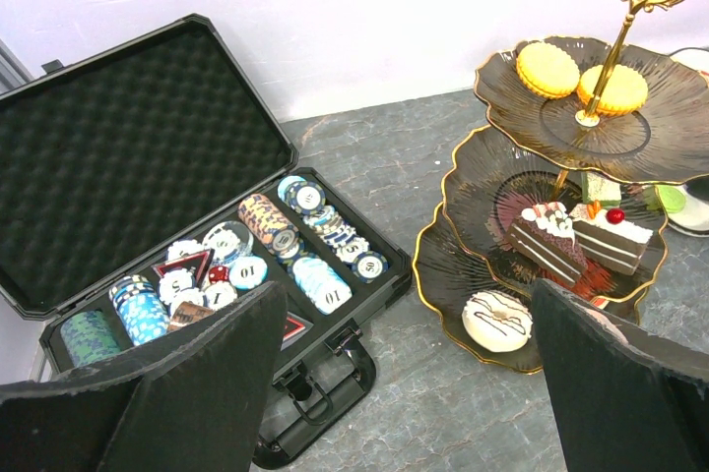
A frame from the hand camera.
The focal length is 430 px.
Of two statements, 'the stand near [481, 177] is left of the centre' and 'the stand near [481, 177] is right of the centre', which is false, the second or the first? the first
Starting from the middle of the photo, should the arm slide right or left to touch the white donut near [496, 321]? right
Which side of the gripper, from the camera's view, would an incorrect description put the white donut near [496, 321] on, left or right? left
